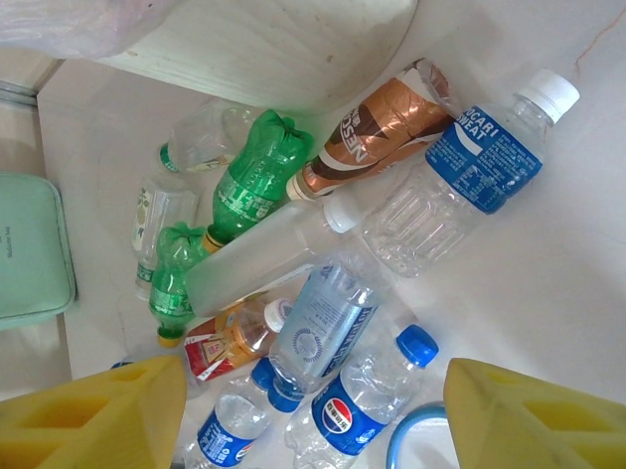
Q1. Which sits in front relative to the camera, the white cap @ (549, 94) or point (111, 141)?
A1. the white cap @ (549, 94)

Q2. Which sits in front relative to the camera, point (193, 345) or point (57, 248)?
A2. point (193, 345)

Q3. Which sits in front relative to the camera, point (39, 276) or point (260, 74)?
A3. point (260, 74)

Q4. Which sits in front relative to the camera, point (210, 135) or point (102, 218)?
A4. point (210, 135)

